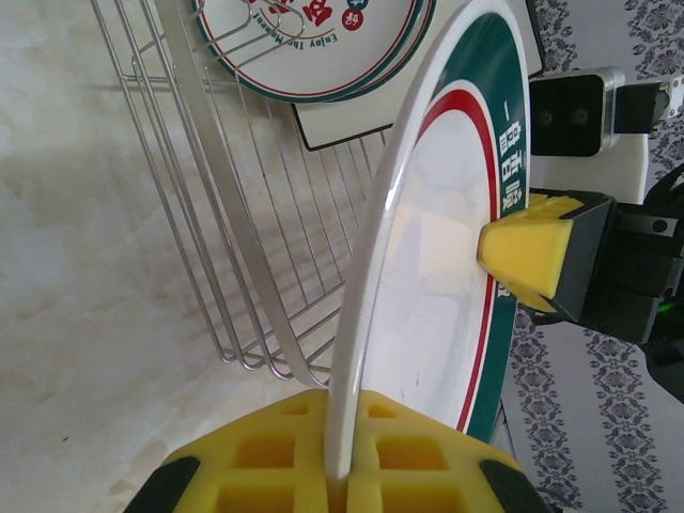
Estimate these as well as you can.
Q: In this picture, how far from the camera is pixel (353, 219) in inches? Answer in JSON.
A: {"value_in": 19.4}
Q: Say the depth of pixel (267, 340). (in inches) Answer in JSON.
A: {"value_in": 13.9}
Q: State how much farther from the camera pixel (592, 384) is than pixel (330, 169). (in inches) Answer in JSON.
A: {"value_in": 10.0}
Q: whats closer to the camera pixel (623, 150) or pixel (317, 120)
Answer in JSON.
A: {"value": "pixel (623, 150)"}
